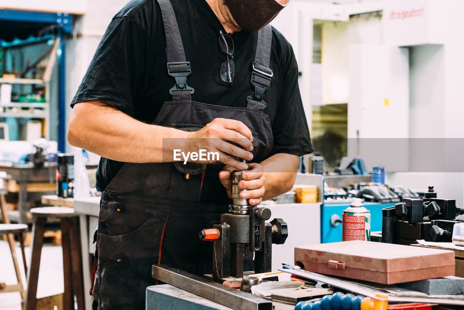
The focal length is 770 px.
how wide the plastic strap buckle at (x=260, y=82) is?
approximately 0.04 metres
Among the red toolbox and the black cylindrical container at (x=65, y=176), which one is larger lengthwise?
the red toolbox
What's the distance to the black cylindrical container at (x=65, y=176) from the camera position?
approximately 3.50 metres
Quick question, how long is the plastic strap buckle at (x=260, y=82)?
approximately 0.08 metres
